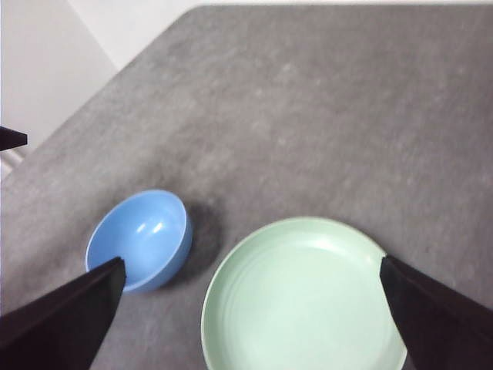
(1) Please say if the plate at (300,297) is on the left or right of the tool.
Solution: Right
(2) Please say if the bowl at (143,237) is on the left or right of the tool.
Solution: Left
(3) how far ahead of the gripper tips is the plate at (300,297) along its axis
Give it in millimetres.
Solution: Approx. 187 millimetres
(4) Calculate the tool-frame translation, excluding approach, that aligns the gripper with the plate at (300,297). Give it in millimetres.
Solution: 49 millimetres right and 166 millimetres down
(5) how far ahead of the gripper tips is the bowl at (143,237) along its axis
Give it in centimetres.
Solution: Approx. 31.4 centimetres
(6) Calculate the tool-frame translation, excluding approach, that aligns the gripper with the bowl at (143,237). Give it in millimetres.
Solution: 150 millimetres left and 169 millimetres down
